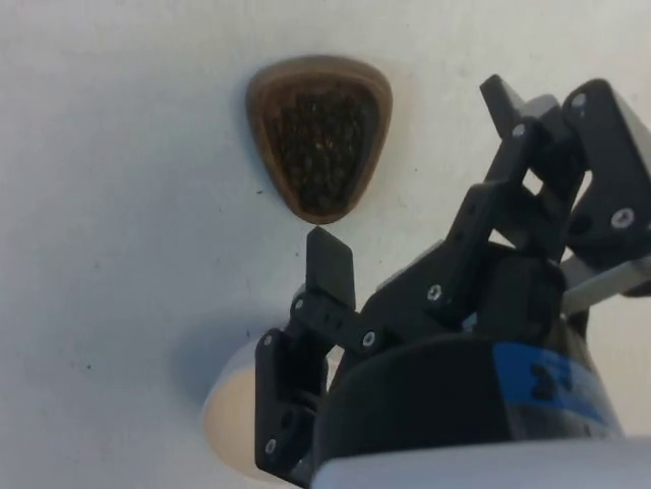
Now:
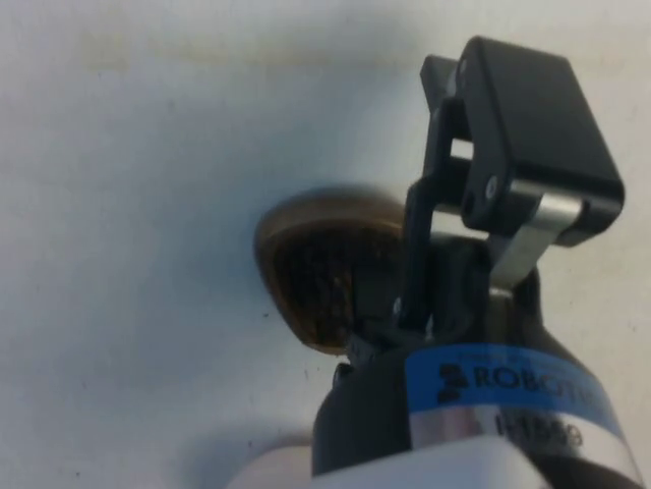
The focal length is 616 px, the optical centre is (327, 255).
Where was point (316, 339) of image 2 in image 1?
[301, 208]
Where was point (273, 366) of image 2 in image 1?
[265, 247]
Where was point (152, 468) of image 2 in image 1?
[155, 360]
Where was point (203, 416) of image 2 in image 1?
[203, 301]
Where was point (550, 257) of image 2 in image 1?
hidden
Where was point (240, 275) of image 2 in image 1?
[233, 149]
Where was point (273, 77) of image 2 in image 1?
out of view
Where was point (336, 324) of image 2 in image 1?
[319, 192]
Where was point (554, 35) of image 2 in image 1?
out of view
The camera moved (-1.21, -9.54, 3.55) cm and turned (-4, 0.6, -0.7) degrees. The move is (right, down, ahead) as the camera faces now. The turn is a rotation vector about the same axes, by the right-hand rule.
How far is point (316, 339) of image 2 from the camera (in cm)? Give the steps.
In image 1: (301, 208)
Lens distortion: small
With the camera's turn undone = (301, 208) rotated by (4, -0.6, 0.7) degrees = (295, 164)
Disparity in y = 164 − 339 = -175 px
Pixels from centre = 164 − 255 = -91 px
Depth = (focal length × move down − pixels from centre × move ahead) ÷ disparity = (616 × (-9.54) − (-91) × 3.55) ÷ (-175) = (-5876.64 − (-323.05)) ÷ (-175) = -5553.59 ÷ (-175) = 31.7 cm
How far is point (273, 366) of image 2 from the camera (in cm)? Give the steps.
In image 1: (265, 247)
Lens distortion: small
With the camera's turn undone = (265, 247) rotated by (4, -0.6, 0.7) degrees = (259, 203)
Disparity in y = 203 − 366 = -163 px
Pixels from centre = 203 − 255 = -52 px
Depth = (focal length × move down − pixels from centre × move ahead) ÷ disparity = (616 × (-9.54) − (-52) × 3.55) ÷ (-163) = (-5876.64 − (-184.6)) ÷ (-163) = -5692.04 ÷ (-163) = 34.9 cm
